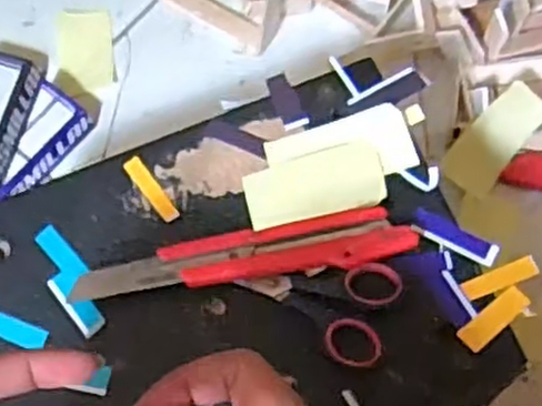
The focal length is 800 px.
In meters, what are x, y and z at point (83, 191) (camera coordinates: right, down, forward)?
(-0.109, -0.006, 0.464)

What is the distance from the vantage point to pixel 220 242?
1.440 feet

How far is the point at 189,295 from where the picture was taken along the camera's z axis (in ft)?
1.424

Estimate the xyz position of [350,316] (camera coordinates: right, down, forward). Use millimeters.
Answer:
(41, 60, 419)

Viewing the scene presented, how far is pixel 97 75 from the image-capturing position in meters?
0.643

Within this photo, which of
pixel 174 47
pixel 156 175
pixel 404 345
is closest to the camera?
pixel 404 345

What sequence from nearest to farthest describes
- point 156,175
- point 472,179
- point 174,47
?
point 156,175 < point 472,179 < point 174,47

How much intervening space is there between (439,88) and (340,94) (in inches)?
6.43

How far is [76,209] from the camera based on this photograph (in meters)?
0.460

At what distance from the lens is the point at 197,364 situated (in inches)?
12.10

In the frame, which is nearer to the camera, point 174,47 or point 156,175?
point 156,175

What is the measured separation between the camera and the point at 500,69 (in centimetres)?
60.2

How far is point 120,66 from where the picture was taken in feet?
2.119

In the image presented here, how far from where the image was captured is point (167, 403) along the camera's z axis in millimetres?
305

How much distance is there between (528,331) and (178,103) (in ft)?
1.027

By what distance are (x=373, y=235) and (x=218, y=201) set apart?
9.1 cm

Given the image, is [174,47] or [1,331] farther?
[174,47]

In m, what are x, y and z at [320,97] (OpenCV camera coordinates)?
(0.029, -0.062, 0.476)

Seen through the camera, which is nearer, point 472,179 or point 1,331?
point 1,331

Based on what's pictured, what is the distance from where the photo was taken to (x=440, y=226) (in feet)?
1.449

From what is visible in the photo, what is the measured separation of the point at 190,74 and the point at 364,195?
0.247 m

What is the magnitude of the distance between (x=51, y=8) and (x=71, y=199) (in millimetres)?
268

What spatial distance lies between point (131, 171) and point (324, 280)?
0.428 feet
